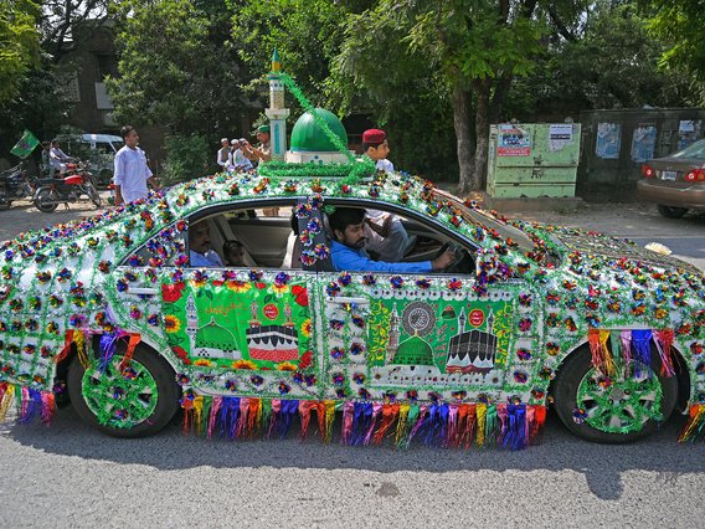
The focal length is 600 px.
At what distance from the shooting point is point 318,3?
15290mm

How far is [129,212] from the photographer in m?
3.82

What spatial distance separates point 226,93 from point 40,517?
1914 centimetres

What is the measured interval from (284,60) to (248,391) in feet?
50.9

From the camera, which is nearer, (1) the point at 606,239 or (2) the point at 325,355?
(2) the point at 325,355

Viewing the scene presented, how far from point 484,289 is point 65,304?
2.45 meters

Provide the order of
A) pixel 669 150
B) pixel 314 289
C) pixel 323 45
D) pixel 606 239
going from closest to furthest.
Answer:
pixel 314 289 < pixel 606 239 < pixel 669 150 < pixel 323 45

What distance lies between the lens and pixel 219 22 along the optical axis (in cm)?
2133

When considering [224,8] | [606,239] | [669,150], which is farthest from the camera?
[224,8]

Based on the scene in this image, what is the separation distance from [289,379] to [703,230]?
31.7 ft

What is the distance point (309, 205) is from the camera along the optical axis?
354cm

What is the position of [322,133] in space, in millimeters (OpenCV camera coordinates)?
(-230, -992, 4526)

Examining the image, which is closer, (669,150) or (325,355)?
(325,355)

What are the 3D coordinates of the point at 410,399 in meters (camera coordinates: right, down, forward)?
(0.34, 0.79, 3.51)

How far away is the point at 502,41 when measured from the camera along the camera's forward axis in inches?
428

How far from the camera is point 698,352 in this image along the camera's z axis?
11.2 feet

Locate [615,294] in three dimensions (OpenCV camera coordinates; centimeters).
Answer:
(150, 17, 339)

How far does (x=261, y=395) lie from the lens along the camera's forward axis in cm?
359

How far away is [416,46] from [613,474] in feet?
31.9

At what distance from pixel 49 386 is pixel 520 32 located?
10.3 m

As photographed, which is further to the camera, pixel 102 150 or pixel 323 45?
pixel 102 150

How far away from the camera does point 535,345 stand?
11.1ft

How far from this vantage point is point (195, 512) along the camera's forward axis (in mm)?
3054
